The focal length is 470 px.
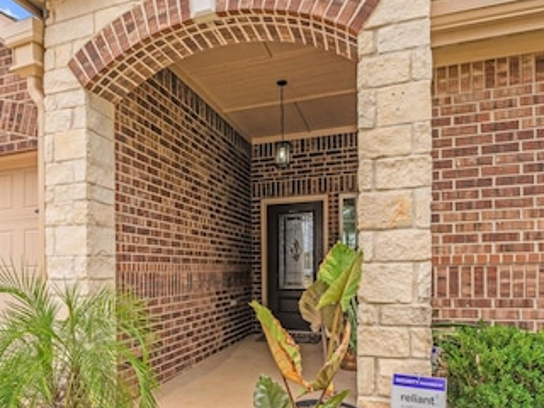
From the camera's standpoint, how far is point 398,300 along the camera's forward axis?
113 inches

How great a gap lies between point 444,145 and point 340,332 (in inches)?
89.8

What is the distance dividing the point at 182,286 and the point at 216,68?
7.68 ft

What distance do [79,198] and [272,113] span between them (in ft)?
12.0

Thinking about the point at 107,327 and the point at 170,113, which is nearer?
the point at 107,327

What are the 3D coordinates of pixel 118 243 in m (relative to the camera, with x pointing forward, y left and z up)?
(3.87, 1.32, -0.34)

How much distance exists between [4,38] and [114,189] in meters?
1.49

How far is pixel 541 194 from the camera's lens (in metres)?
3.83

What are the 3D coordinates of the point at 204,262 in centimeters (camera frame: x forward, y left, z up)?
(567, 84, -72)

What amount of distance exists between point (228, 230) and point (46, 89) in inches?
132

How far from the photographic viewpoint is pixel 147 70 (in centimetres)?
373

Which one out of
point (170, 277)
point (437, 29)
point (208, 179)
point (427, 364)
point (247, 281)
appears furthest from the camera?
point (247, 281)

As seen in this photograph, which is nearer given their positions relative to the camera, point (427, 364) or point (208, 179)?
point (427, 364)

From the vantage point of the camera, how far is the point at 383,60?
3.03 meters

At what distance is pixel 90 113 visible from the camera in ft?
11.8

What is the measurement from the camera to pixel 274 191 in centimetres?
761

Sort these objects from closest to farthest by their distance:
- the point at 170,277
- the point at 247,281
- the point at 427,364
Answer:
the point at 427,364, the point at 170,277, the point at 247,281

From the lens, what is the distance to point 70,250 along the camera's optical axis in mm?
3447

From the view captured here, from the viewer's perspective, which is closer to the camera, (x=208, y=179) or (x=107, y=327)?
(x=107, y=327)

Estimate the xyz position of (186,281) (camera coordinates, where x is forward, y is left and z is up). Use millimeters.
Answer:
(5099, 965, -859)

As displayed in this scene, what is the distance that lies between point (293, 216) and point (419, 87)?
4.88 metres

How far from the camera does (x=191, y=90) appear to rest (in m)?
5.48

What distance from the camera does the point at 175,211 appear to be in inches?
197
